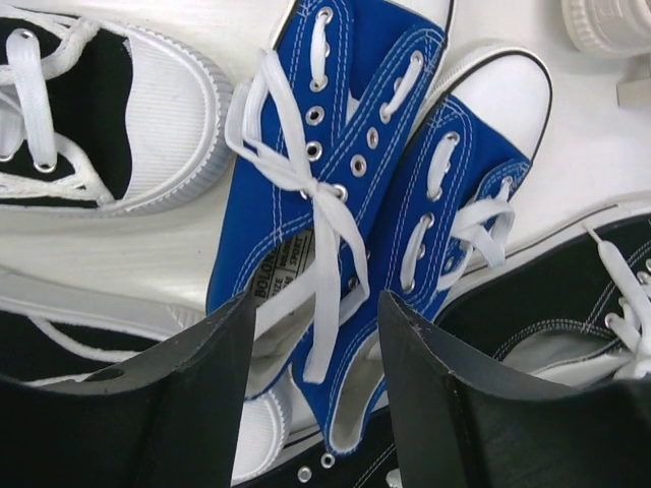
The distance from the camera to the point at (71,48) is 16.2 cm.
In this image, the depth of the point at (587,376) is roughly 24.9 cm.
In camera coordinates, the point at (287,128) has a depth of 17.4 cm.
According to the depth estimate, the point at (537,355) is 24.4 cm from the camera.
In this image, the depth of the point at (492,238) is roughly 23.1 cm.
